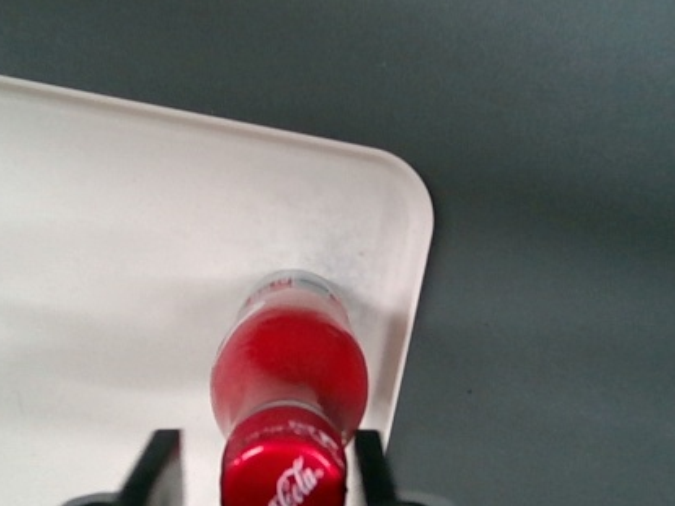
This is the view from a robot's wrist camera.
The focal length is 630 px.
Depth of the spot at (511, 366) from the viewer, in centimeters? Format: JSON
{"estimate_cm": 32.6}
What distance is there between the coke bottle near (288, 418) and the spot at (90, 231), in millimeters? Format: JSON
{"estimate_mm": 203}
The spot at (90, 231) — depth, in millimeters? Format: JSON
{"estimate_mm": 299}
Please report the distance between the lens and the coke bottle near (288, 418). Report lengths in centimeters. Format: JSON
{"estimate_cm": 13.5}
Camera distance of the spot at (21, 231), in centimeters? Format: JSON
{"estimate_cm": 29.6}
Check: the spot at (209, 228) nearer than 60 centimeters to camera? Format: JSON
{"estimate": true}
